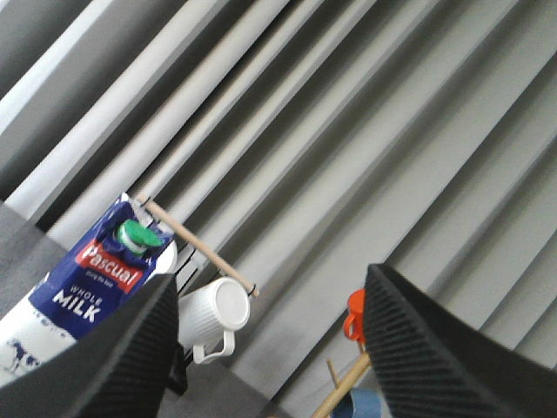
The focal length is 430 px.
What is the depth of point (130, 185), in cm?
77.1
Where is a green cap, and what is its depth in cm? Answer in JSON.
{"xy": [134, 235], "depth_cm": 34.4}
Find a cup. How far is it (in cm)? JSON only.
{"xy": [213, 311], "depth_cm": 59.5}
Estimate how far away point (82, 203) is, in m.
0.748
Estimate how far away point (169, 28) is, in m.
0.745
